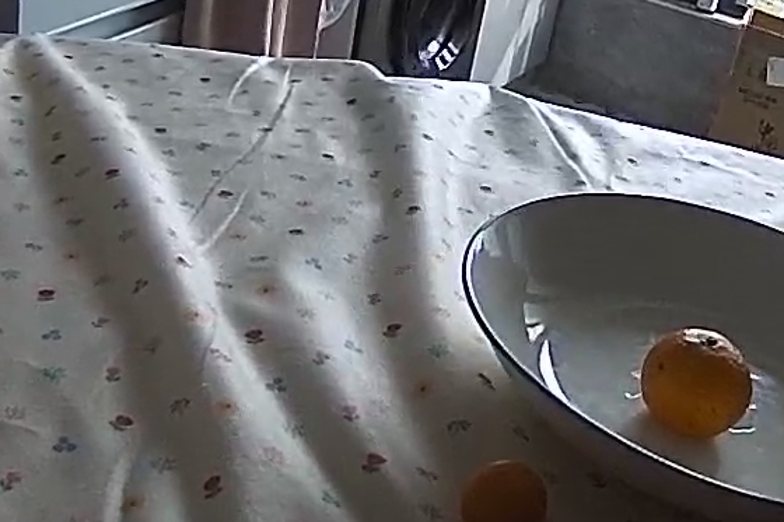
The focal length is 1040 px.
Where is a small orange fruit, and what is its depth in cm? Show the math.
Location: (699, 388)
Edge pixels: (641, 384), (752, 384)
Apparent span = 752 - 641 = 111 px
Physical span: about 3.9 cm
Depth = focal length * physical span / apparent span = 1040 * 3.9 / 111 = 36.5 cm
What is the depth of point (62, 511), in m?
0.282
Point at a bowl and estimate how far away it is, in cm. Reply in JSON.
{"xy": [567, 281], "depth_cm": 41.6}
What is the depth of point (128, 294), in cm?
37.1
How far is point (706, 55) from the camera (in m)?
2.715
